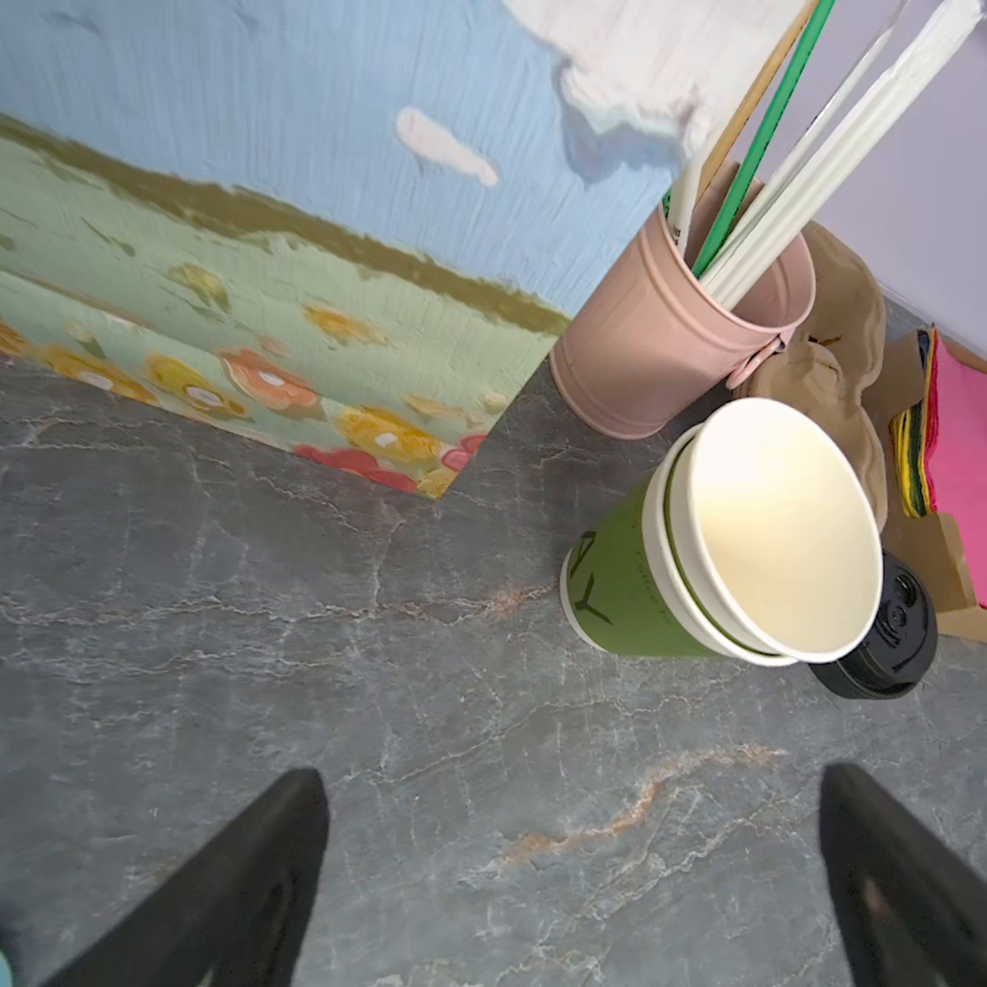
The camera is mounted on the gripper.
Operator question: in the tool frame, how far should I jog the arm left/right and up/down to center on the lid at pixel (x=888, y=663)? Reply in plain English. Move 7.6 inches right and 5.7 inches down.
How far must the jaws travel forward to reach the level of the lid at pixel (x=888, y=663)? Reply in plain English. About 7.2 inches along the axis.
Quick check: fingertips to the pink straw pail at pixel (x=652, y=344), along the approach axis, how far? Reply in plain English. Looks like 8.0 inches.
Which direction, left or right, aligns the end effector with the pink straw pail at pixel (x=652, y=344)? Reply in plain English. That's right.
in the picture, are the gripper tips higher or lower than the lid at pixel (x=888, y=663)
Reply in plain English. The gripper tips are lower in the picture.
